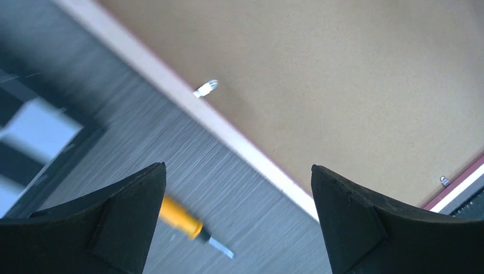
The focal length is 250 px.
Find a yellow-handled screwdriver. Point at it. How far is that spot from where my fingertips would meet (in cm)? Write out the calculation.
Where the fingertips would meet: at (237, 168), depth ≈ 14.9 cm
Yellow-handled screwdriver: at (173, 214), depth ≈ 24.2 cm
Forward = object depth − fingertip depth = 24.2 − 14.9 = 9.3 cm
Right of the fingertips ≈ -6.4 cm
Down from the fingertips ≈ 5.7 cm
Distance = √(forward² + right² + down²) = √(9.3² + (-6.4)² + 5.7²) = 12.6 cm
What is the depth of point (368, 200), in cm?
8.8
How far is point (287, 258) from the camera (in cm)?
31.5
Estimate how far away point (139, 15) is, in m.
0.18
